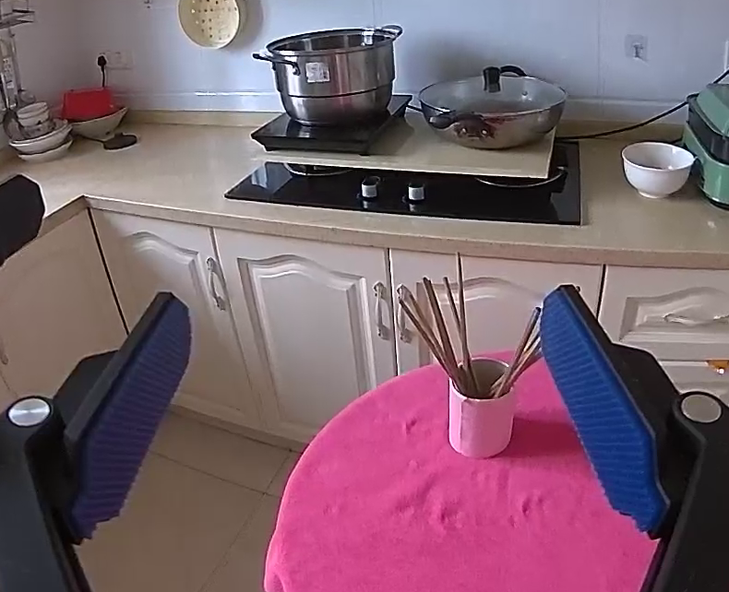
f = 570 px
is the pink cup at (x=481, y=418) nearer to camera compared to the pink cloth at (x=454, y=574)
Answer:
Nope.
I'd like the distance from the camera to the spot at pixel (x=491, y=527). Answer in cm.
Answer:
Maybe 61.6 cm.
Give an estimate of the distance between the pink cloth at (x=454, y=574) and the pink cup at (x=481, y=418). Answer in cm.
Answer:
It comes to 19.5 cm.
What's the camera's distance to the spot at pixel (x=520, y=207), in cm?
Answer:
The spot at pixel (x=520, y=207) sits about 108.1 cm away.
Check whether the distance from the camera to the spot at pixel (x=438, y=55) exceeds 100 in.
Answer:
Nope.
